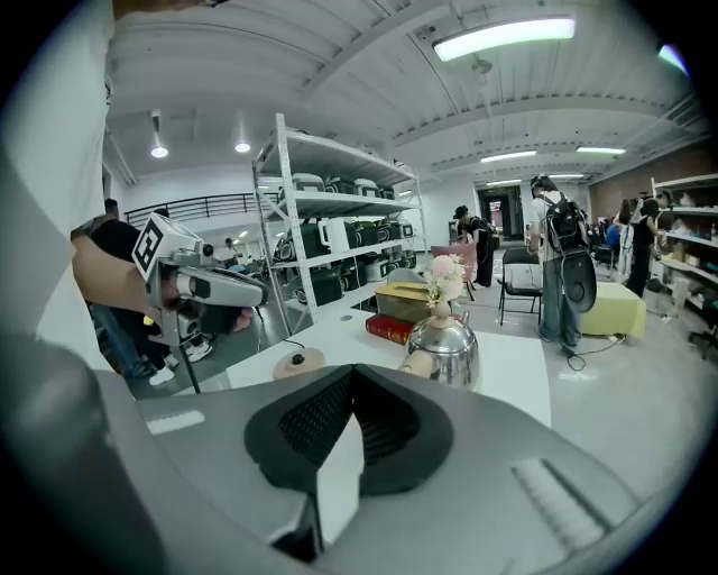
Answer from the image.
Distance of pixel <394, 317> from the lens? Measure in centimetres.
About 55.0 cm.
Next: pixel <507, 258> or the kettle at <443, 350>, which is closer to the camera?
The kettle at <443, 350>.
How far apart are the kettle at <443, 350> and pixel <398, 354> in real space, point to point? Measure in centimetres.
About 28.3 cm.
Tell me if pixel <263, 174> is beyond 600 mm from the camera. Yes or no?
Yes.
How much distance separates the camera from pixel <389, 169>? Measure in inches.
About 66.5 in.
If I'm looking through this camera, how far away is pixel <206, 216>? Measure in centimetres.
About 466.8 cm.
